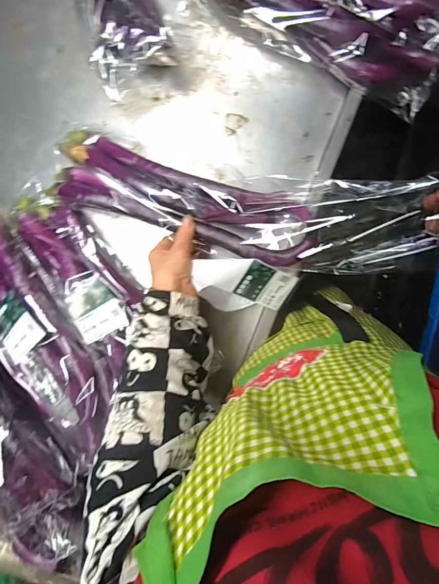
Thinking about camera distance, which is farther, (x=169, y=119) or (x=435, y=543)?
(x=169, y=119)

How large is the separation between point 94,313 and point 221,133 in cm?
32.9

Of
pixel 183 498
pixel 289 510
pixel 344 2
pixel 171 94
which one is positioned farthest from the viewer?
pixel 171 94

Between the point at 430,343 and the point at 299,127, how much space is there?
54.5cm

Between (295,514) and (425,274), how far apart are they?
770mm

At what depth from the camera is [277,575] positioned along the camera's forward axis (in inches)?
7.01

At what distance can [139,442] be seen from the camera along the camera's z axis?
0.354 meters

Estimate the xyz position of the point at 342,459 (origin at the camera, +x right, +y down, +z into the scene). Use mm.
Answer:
(81, 107, 209)

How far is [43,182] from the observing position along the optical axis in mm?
532

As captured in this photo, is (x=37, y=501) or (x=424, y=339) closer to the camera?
(x=37, y=501)

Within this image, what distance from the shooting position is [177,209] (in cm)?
46.2

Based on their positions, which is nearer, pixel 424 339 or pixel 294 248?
pixel 294 248

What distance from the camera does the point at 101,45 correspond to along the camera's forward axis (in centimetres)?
43.4

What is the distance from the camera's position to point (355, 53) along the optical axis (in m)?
0.407

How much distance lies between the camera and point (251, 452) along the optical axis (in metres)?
0.216

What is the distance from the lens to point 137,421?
362mm

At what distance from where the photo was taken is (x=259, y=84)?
18.59 inches

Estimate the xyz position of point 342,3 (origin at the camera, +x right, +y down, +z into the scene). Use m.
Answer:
(0.168, -0.396, 0.388)

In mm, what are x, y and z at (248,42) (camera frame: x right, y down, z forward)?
(47, -388, 462)

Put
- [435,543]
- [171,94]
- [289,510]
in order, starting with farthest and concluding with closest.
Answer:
[171,94] > [289,510] > [435,543]

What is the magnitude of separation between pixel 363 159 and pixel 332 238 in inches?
24.60

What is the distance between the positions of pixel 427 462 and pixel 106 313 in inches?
16.47

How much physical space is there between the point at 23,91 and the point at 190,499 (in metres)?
0.598
